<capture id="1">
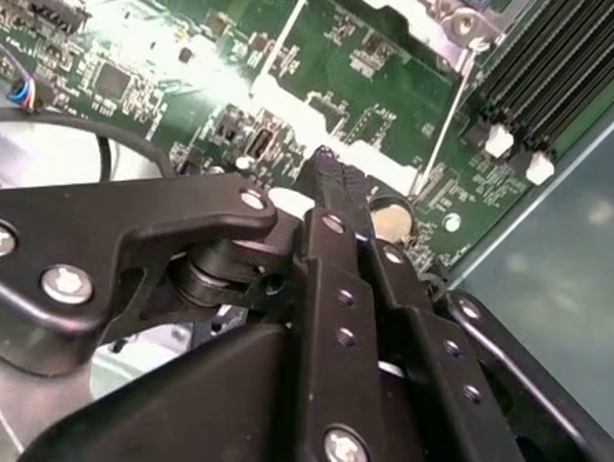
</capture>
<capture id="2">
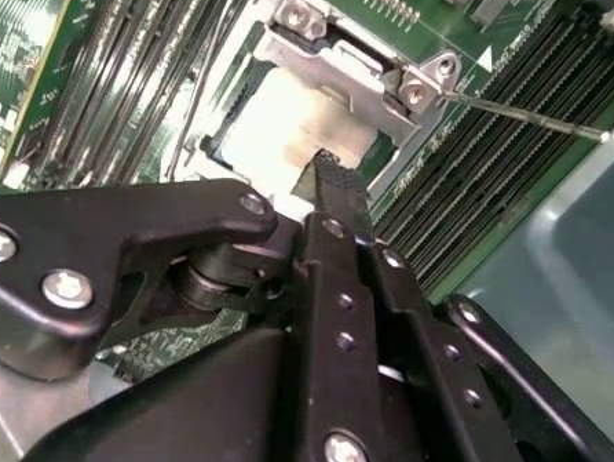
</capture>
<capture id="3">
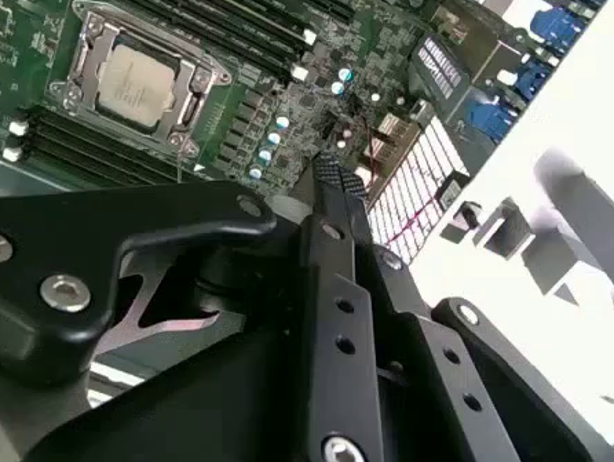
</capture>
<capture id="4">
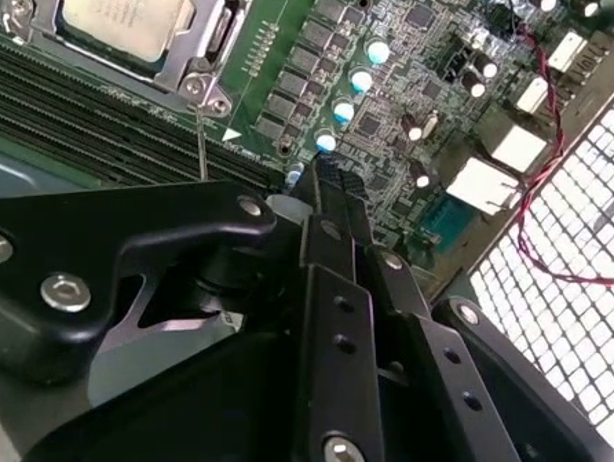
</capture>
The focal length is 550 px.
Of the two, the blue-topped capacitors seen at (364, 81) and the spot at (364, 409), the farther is the blue-topped capacitors seen at (364, 81).
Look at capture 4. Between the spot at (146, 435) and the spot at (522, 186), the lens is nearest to the spot at (146, 435).
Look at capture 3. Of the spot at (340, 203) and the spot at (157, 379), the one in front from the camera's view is the spot at (157, 379).
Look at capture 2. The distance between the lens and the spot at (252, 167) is 8 inches.
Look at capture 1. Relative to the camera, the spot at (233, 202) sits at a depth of 4 inches.
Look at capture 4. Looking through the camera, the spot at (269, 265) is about 4 inches away.
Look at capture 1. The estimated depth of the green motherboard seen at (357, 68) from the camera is 8 inches.
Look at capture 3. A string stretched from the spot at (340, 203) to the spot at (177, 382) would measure 3 inches.
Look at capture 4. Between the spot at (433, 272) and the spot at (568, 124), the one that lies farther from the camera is the spot at (433, 272).
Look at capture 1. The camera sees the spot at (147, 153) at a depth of 8 inches.
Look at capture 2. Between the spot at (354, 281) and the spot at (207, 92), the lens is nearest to the spot at (354, 281).
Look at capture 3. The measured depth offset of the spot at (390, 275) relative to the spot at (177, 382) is 2 inches.
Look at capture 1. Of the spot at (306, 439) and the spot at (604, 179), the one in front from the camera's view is the spot at (306, 439).
